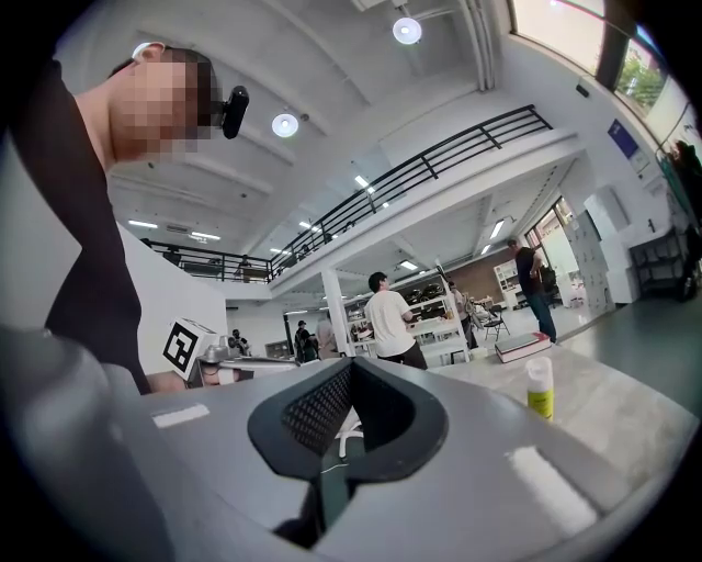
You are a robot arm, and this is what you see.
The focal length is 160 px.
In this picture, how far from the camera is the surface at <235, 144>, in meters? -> ~3.137 m
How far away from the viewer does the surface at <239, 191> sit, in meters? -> ~4.451 m
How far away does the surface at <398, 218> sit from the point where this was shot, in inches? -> ~101.6 in
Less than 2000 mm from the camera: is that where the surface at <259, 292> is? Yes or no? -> No
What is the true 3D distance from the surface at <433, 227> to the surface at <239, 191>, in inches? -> ~229.7 in
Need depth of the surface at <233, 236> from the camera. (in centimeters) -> ~619.5 cm
